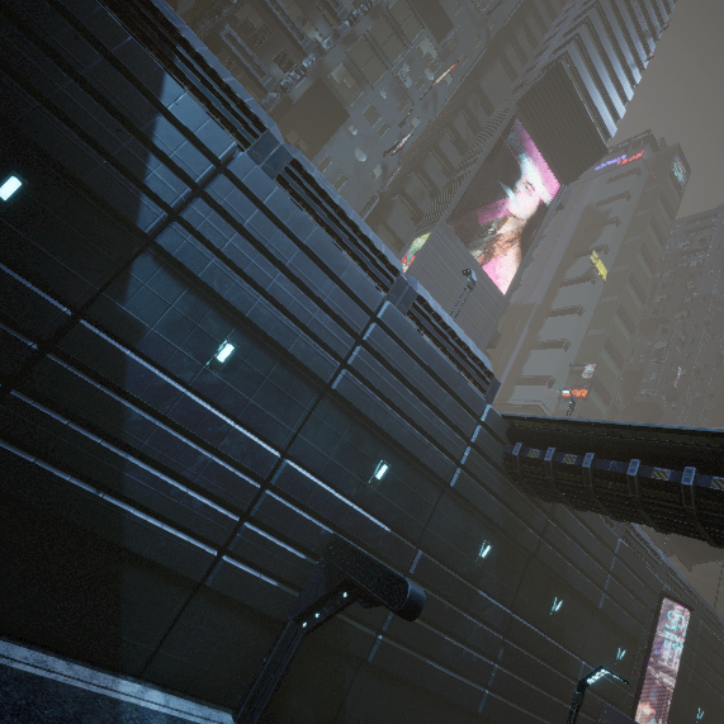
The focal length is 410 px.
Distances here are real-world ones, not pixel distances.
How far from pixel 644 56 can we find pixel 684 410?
45.3 meters

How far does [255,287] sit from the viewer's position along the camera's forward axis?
11.0 meters

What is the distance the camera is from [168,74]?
10014 millimetres

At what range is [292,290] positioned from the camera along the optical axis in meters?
11.5

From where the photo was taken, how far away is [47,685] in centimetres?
750

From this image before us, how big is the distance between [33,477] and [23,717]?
4034 millimetres

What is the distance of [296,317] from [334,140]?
20802 millimetres

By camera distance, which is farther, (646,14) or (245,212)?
(646,14)

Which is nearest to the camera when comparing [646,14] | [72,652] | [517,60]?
[72,652]

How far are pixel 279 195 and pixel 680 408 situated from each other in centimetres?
6756

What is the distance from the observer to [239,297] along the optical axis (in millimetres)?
10684

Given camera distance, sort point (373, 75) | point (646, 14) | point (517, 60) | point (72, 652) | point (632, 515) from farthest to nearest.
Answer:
point (646, 14) → point (517, 60) → point (373, 75) → point (632, 515) → point (72, 652)

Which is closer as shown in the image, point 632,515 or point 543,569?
point 632,515

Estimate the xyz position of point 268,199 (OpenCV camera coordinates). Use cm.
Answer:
(-261, -449, 1125)

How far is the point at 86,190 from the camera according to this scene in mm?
9032

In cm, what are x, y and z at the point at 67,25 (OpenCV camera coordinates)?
(-647, -738, 892)

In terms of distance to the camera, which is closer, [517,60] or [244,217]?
[244,217]

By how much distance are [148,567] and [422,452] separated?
854 centimetres

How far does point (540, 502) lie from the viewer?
1725 centimetres

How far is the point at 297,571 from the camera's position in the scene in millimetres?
11212

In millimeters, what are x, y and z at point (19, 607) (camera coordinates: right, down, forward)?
(-7016, 5035, 8165)

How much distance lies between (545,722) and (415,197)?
32753mm

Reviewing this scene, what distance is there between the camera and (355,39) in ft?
93.5
